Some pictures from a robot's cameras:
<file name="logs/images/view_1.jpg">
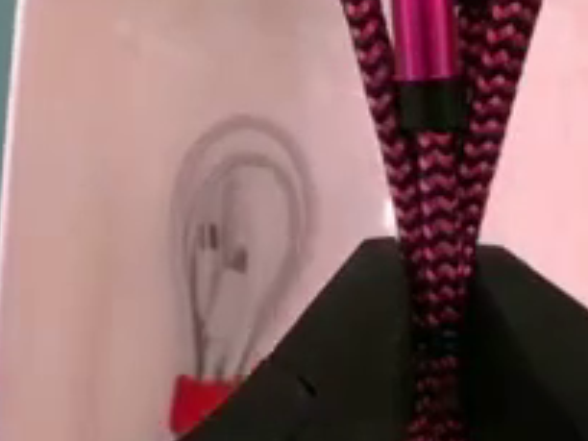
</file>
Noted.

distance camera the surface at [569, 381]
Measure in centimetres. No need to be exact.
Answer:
7
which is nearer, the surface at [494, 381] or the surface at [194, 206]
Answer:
surface at [494, 381]
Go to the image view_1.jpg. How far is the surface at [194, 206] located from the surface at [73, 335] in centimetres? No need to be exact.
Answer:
4
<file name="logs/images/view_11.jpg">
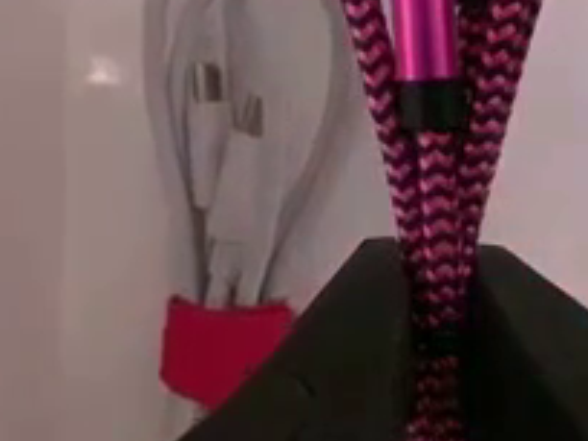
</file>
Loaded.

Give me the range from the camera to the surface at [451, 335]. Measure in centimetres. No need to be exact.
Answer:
9
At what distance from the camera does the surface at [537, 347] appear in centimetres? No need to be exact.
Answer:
8
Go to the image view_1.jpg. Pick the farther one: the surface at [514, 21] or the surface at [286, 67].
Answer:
surface at [286, 67]
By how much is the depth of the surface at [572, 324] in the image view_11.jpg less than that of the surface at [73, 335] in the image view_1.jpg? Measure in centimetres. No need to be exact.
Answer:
13
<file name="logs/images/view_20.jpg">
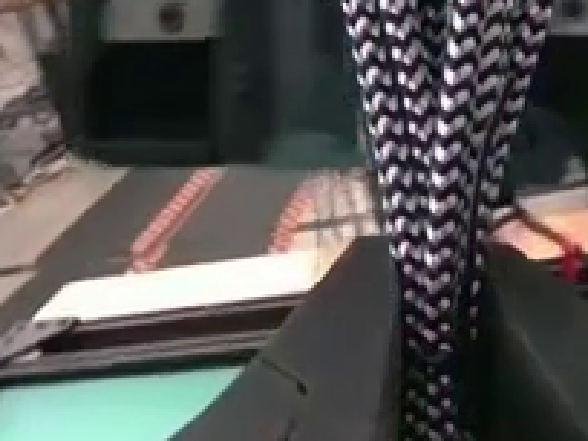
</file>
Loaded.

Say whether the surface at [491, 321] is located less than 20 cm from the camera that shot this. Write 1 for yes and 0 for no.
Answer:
1
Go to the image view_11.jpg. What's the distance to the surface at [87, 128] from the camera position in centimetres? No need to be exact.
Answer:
15
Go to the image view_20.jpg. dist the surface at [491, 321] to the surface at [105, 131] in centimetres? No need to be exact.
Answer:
11
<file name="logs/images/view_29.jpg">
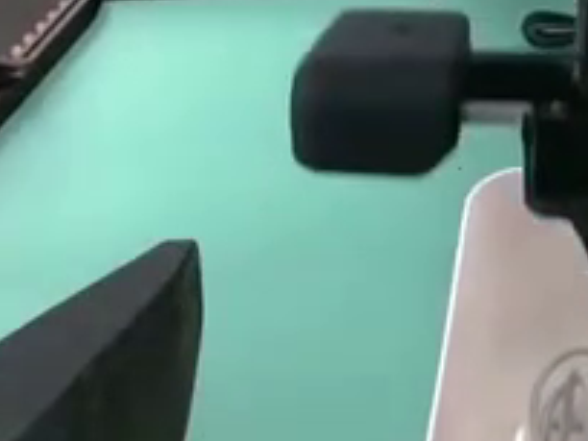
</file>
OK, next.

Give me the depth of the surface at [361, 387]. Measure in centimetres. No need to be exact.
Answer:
43
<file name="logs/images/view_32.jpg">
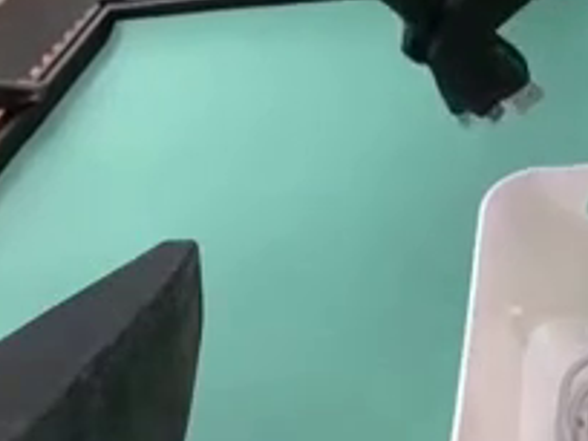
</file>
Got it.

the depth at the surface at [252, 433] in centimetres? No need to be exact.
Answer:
44
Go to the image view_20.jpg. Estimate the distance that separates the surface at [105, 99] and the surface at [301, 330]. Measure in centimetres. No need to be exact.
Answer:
11
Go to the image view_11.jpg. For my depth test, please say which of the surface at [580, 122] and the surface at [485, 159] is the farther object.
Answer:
surface at [580, 122]
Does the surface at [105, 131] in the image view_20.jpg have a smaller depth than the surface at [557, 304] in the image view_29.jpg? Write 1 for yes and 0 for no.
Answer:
1
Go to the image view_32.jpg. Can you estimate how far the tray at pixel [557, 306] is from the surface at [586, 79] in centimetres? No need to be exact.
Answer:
23
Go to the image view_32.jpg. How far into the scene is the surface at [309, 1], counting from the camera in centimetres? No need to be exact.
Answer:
78
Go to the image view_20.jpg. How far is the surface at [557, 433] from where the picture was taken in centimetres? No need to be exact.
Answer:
7
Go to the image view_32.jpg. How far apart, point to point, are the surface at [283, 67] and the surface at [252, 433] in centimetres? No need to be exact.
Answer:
34
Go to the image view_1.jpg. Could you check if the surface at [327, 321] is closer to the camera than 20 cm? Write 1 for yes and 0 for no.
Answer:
1
